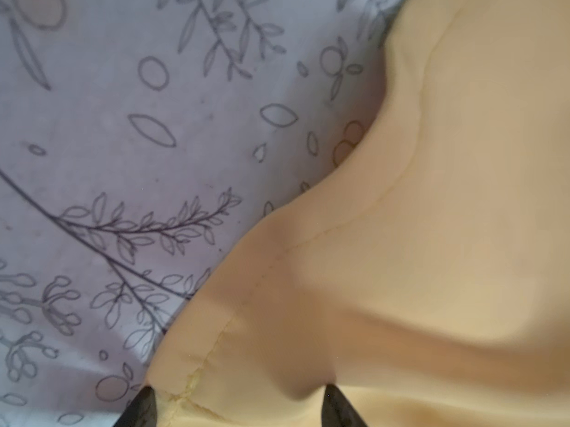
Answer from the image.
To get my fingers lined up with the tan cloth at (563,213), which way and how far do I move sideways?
3.7 inches right.
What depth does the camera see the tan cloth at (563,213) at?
Approximately 3.6 inches.
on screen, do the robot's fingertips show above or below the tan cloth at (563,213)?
Below.
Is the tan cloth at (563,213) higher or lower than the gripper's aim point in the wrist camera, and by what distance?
1.9 inches up.
